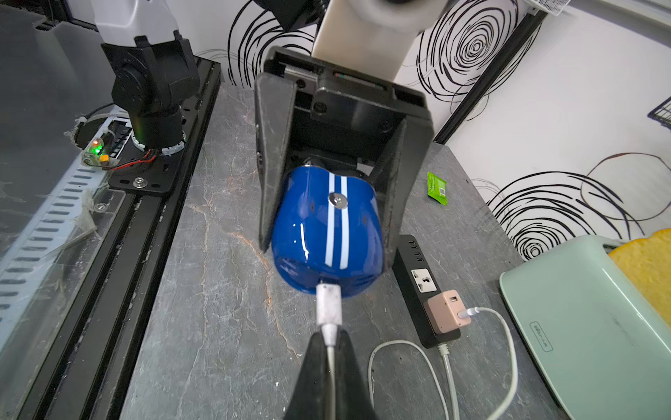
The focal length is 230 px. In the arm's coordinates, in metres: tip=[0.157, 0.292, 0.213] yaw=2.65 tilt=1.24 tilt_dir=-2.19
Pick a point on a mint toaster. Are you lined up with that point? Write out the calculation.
Mint toaster: at (581, 327)
Where the gripper would land if lowered straight down: (262, 404)
Error right in the image ≈ 0.406 m
Error up in the image ≈ 0.086 m
Image right, in the arm's axes = (cos(yaw), sin(yaw)) = (cos(2.65), sin(2.65)) = (-0.882, 0.472)
Image up, in the arm's axes = (-sin(yaw), cos(yaw)) = (-0.472, -0.882)
Move = error right * image right + error up * image up = 0.406 * (-0.882, 0.472) + 0.086 * (-0.472, -0.882) = (-0.399, 0.116) m
Goal = tip + move = (0.157, 0.292) + (-0.399, 0.116) = (-0.242, 0.408) m
Distance to move = sqrt((-0.399)^2 + 0.116^2) = 0.416 m
Lined up (within 0.02 m)? 0.416 >= 0.02, so no
